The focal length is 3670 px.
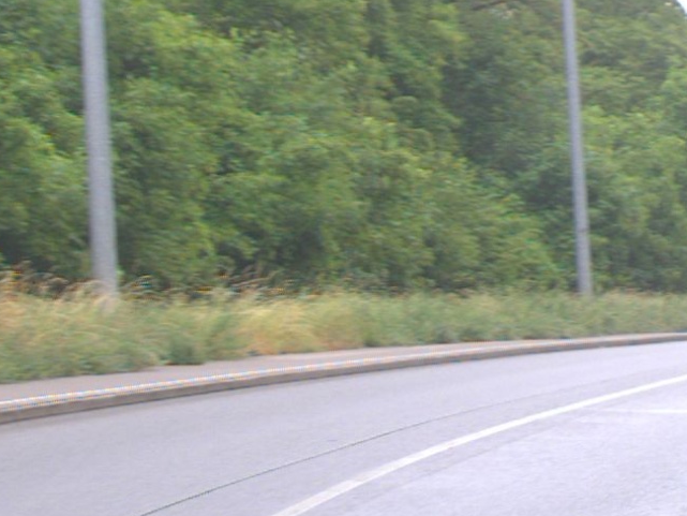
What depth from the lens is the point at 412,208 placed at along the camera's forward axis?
71167mm

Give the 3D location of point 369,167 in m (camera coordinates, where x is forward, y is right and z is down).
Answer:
(63.35, 0.45, -1.54)

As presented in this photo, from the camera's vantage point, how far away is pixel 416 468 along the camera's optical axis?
23.5 meters

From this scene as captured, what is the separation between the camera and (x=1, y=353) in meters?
35.7

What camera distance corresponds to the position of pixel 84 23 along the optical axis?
5229 centimetres

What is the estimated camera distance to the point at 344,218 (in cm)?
6383

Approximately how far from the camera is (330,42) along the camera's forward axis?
73.5 m

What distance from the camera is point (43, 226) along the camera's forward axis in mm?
48288

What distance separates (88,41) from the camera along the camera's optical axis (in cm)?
5292

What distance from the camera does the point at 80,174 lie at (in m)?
47.4

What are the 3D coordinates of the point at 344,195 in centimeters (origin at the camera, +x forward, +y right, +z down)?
(6376, 2, -107)

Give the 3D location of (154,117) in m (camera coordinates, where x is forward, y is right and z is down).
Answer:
(53.06, -2.73, -2.01)

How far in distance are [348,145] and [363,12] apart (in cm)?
1199
